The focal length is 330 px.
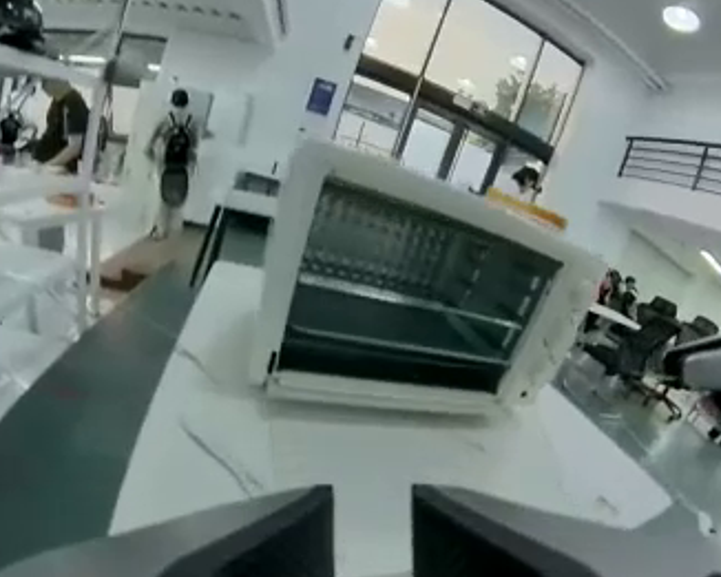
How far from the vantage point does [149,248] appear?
3.083 meters

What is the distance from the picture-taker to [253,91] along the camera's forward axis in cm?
381.9

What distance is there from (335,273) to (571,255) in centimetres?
36.9

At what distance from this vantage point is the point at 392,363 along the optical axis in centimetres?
40.8

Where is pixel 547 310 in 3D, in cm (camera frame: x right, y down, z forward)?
(24.6, 2.6, 40.1)

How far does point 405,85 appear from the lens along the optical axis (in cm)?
434.5

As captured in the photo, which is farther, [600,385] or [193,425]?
[600,385]

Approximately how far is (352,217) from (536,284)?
0.306m

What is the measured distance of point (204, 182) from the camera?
400.3 cm

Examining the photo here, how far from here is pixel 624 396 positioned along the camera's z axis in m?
2.965

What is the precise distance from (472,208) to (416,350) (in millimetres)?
177

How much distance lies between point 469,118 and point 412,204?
527.7 cm

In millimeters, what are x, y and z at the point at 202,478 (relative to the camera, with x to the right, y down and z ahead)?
(-130, 151, 230)

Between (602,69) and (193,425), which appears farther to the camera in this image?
(602,69)

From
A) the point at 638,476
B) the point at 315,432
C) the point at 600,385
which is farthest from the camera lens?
the point at 600,385

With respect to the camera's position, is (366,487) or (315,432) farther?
(315,432)

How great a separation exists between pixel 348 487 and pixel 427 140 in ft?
16.886

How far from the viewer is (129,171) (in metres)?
3.493

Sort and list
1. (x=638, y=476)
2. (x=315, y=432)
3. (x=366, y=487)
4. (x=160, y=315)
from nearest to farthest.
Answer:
1. (x=366, y=487)
2. (x=315, y=432)
3. (x=638, y=476)
4. (x=160, y=315)

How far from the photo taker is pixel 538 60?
14.724 ft

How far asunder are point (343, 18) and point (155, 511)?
5.059 metres

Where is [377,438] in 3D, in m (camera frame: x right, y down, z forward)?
(0.017, 0.164, 0.339)

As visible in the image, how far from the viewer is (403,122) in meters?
4.520
